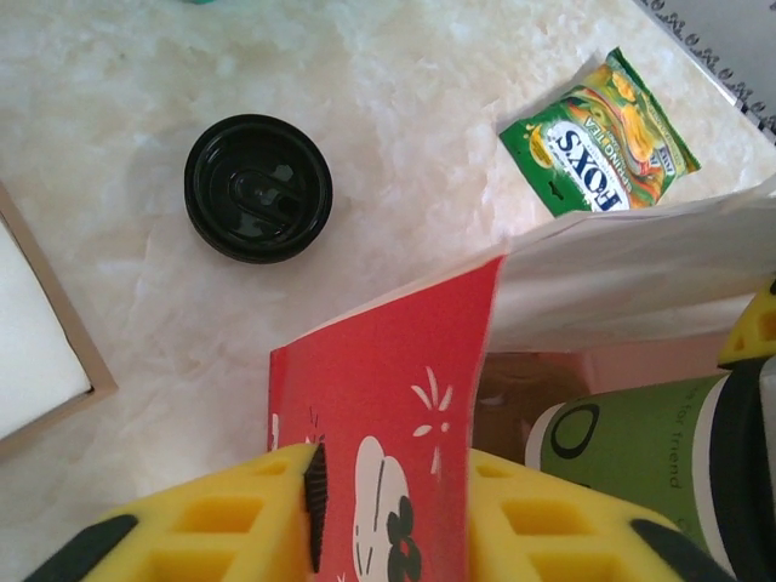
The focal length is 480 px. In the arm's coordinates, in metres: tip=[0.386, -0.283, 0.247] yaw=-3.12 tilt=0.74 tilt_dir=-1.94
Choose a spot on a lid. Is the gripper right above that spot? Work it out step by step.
Lid: at (257, 175)
Going straight down, the gripper lands at: (265, 421)
Error right in the picture ≈ -0.018 m
Error up in the picture ≈ 0.155 m
Picture right, in the arm's axes = (cos(yaw), sin(yaw)) = (cos(-3.12), sin(-3.12)) = (-1.000, -0.022)
Picture up, in the arm's axes = (-sin(yaw), cos(yaw)) = (0.022, -1.000)
Move = error right × picture right + error up × picture up = -0.018 × (-1.000, -0.022) + 0.155 × (0.022, -1.000) = (0.021, -0.155) m
Goal = tip + move = (0.386, -0.283) + (0.021, -0.155) = (0.407, -0.438) m
Length of the move = √(0.021² + (-0.155)²) = 0.156 m
Lined up (within 0.02 m)? 0.156 ≥ 0.02, so no
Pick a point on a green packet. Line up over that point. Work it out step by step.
Green packet: at (602, 150)
Going straight down, the gripper lands at: (265, 421)
Error right in the picture ≈ 0.256 m
Error up in the picture ≈ 0.219 m
Picture right, in the arm's axes = (cos(yaw), sin(yaw)) = (cos(-3.12), sin(-3.12)) = (-1.000, -0.022)
Picture up, in the arm's axes = (-sin(yaw), cos(yaw)) = (0.022, -1.000)
Move = error right × picture right + error up × picture up = 0.256 × (-1.000, -0.022) + 0.219 × (0.022, -1.000) = (-0.251, -0.225) m
Goal = tip + move = (0.386, -0.283) + (-0.251, -0.225) = (0.135, -0.508) m
Length of the move = √((-0.251)² + (-0.225)²) = 0.337 m
Already lined up (within 0.02 m)? 0.337 ≥ 0.02, so no
